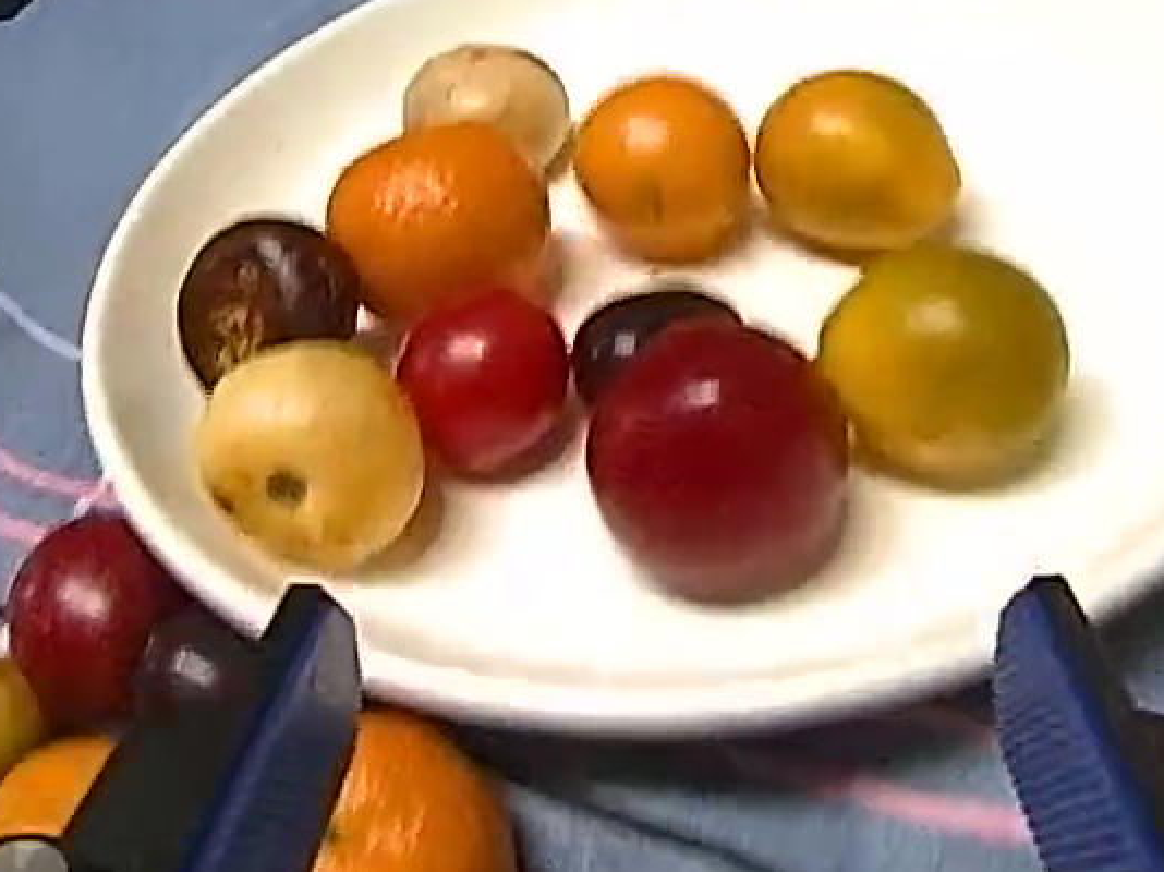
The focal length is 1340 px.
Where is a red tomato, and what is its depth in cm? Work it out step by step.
Location: (478, 365)
Edge pixels: (454, 302), (529, 464)
Size in pixels = √((529 − 454)² + (464 − 302)²) = 179 px
Real size ≈ 3.1 cm
Distance = focal length × real size ÷ size in pixels = 1340 × 3.1 ÷ 179 = 23.2 cm
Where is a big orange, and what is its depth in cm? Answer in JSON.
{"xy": [417, 866], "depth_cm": 16.0}
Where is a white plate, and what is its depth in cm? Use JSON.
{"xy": [1132, 129], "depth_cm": 28.6}
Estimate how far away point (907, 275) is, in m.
0.215
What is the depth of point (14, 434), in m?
0.277
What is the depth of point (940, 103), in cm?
31.4
